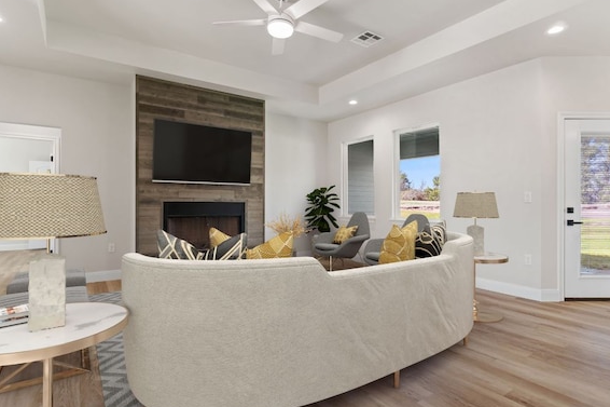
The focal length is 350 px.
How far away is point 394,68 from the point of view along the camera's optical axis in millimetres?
4370

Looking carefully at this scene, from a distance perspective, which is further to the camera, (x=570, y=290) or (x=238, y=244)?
(x=570, y=290)

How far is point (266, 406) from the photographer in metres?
1.59

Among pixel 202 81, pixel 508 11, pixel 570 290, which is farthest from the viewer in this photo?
pixel 202 81

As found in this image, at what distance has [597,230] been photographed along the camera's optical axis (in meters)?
3.90

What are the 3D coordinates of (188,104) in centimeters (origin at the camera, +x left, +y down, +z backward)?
(162, -138, -487)

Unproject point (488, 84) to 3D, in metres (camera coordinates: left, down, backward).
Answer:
(-2.27, -1.46, -4.30)

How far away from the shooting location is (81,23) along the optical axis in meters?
3.73

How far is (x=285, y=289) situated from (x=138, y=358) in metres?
0.74

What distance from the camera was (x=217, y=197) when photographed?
17.2ft

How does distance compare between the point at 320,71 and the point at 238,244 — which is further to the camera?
the point at 320,71

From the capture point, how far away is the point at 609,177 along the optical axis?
12.8ft

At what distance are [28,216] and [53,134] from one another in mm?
4088

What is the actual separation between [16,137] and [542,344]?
6.02 metres

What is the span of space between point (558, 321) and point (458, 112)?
2.74 meters

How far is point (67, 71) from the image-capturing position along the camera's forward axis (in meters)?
4.44

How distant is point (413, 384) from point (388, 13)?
324 centimetres

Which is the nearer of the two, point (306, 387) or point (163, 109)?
point (306, 387)

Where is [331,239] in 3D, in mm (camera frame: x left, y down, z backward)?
(-412, 555, -5473)

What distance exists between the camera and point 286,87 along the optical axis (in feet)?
17.6

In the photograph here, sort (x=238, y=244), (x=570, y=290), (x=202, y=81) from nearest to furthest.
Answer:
1. (x=238, y=244)
2. (x=570, y=290)
3. (x=202, y=81)

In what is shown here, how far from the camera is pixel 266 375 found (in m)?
1.57

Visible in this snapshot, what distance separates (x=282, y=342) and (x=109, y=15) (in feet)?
12.1
